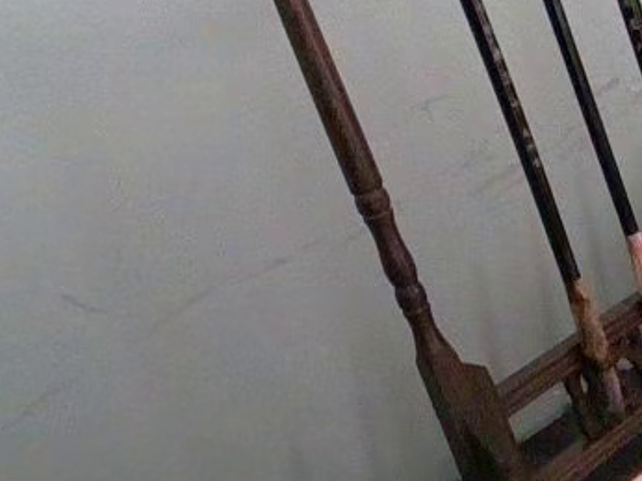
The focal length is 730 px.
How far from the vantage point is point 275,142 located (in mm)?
364

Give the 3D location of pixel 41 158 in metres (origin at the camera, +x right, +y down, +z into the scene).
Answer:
(-0.126, -0.037, 0.335)

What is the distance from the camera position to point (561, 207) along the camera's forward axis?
0.419 m

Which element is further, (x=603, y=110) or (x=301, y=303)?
(x=603, y=110)

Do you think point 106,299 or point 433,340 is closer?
point 433,340

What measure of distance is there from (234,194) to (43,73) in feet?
0.333

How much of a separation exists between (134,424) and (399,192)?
0.181 m

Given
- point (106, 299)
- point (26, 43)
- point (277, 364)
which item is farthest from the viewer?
point (277, 364)

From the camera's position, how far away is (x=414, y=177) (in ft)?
1.286

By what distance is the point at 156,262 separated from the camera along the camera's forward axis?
358mm

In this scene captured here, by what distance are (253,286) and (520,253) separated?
15.6cm

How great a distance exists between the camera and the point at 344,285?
389 millimetres

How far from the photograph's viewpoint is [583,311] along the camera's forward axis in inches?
11.14

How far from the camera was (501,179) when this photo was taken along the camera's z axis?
409mm

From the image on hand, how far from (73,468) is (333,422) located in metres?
0.134

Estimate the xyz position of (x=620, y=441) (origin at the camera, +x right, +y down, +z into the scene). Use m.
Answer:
(0.118, 0.079, 0.281)

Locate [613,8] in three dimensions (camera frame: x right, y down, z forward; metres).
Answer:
(0.167, -0.133, 0.411)

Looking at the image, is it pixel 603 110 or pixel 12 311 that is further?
pixel 603 110

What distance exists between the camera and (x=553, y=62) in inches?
15.96

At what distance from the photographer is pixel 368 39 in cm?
37.1

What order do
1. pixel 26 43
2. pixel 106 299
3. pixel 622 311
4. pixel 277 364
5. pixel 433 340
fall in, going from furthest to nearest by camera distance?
1. pixel 277 364
2. pixel 106 299
3. pixel 26 43
4. pixel 622 311
5. pixel 433 340

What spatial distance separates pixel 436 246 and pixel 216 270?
4.79 inches

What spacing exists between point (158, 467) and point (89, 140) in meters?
0.167
